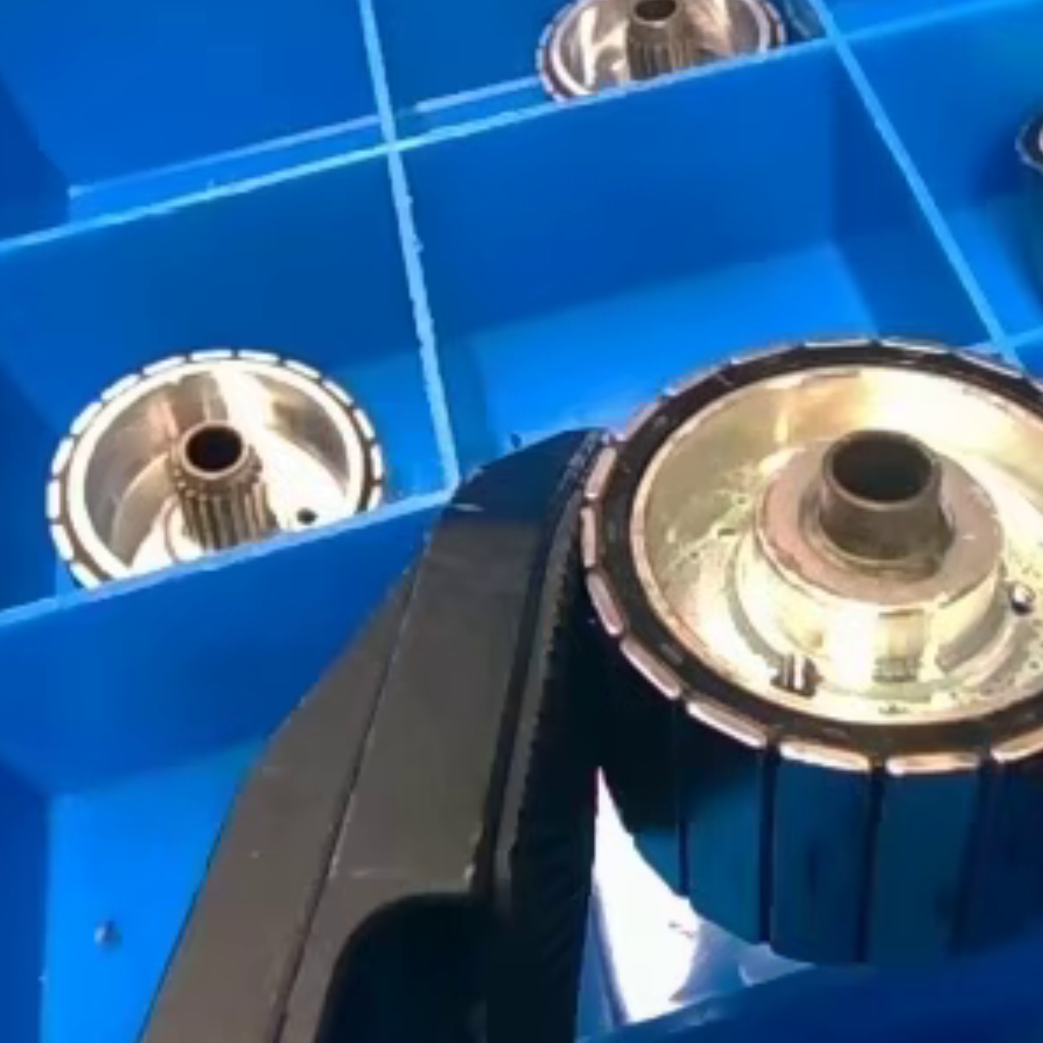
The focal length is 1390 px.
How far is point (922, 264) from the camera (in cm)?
15.7
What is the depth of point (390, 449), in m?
0.172
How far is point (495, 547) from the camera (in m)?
0.078
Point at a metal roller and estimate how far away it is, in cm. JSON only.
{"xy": [887, 579], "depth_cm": 7.8}
